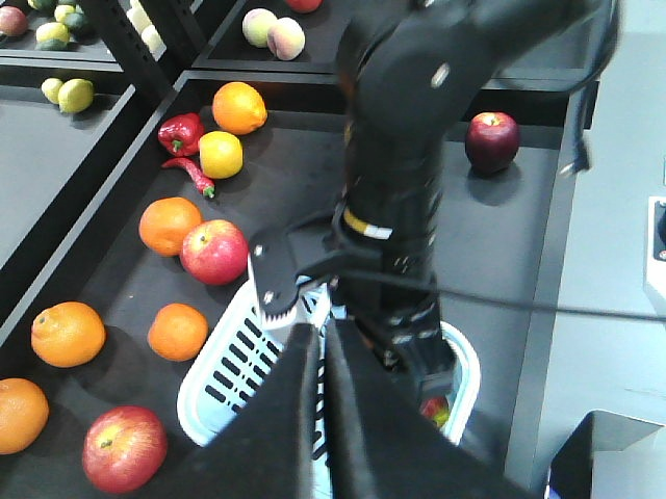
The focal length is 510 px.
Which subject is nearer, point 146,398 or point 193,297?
point 146,398

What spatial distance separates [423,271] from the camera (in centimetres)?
33.2

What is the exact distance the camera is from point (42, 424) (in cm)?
71.0

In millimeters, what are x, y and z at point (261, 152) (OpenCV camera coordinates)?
(-110, -137, 935)

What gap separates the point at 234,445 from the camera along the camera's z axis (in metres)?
0.07

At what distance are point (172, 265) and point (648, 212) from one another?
2.287 feet

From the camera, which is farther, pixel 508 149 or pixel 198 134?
pixel 198 134

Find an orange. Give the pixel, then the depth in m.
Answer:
[169,222], 0.781 m

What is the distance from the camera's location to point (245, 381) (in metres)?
0.60

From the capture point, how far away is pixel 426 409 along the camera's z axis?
514mm

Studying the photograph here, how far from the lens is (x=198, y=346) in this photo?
2.262 ft

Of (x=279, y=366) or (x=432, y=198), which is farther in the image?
(x=432, y=198)

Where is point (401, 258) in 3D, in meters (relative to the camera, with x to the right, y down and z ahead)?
(0.049, 0.019, 0.318)

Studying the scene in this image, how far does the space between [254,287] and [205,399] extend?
28.9 cm

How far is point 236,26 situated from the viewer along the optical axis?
112.2 cm

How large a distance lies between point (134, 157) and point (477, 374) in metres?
0.71

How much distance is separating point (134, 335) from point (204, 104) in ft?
1.64

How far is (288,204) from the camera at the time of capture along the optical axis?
0.84 metres
